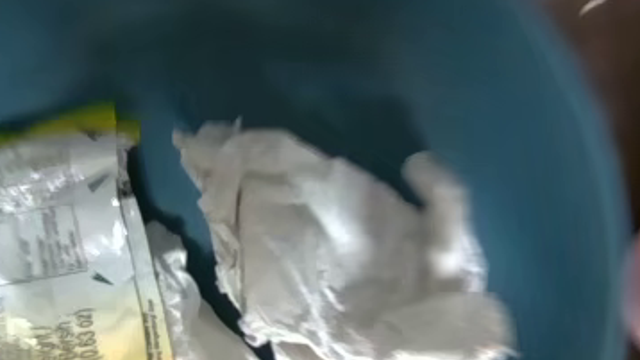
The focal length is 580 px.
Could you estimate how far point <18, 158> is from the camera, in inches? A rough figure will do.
6 inches
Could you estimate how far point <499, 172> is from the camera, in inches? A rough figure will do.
7 inches
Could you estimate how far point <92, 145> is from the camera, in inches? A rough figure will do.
6 inches
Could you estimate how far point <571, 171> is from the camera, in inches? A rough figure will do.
6 inches
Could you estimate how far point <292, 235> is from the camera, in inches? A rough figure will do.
6 inches
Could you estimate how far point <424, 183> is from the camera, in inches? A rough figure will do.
7 inches
